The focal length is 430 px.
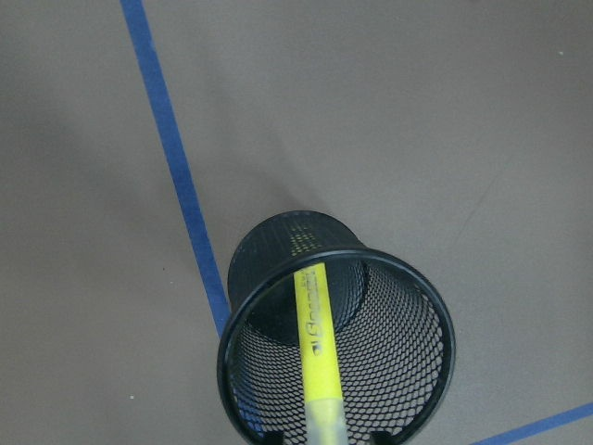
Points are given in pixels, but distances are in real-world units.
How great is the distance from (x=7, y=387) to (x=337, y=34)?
0.868 feet

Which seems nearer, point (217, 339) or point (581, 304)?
point (217, 339)

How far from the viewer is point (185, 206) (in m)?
0.233

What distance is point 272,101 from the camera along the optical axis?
0.749ft

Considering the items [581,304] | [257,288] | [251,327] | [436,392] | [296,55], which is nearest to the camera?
[257,288]

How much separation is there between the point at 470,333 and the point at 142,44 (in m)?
0.254

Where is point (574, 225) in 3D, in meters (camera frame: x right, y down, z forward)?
(0.176, 0.001, 0.272)

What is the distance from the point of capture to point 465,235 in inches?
10.30

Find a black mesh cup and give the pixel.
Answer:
[435, 315]

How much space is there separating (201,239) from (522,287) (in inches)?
7.99

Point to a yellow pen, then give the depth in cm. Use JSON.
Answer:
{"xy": [315, 343], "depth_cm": 17.6}

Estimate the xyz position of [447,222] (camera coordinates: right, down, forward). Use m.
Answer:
(0.090, -0.001, 0.258)

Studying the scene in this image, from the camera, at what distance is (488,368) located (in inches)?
11.17

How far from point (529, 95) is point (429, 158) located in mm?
69

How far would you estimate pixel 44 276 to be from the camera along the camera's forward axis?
0.229m

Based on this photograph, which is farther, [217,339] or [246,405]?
[217,339]

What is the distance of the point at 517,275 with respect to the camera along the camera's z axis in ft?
0.895

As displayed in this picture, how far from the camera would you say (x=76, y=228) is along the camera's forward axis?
226 mm

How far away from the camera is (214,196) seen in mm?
234
